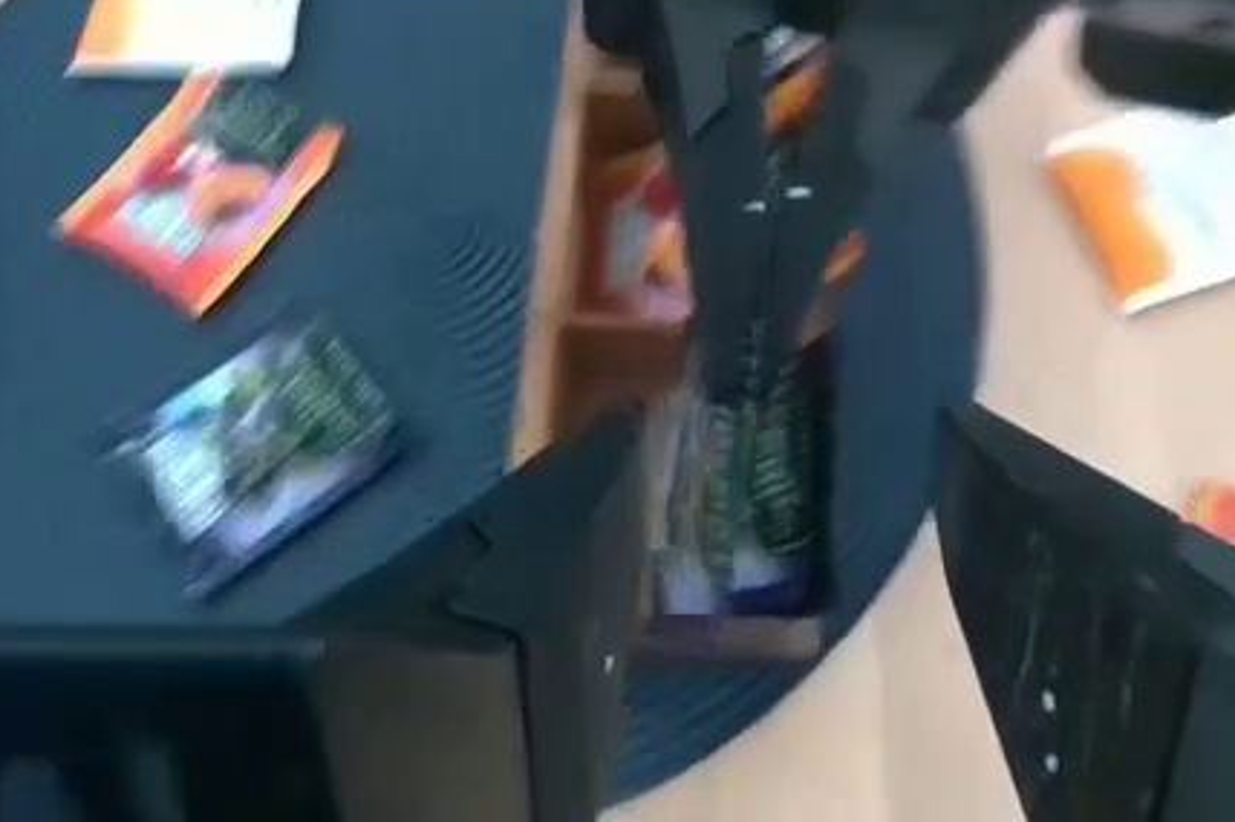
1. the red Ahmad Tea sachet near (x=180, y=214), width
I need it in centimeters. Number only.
7.6
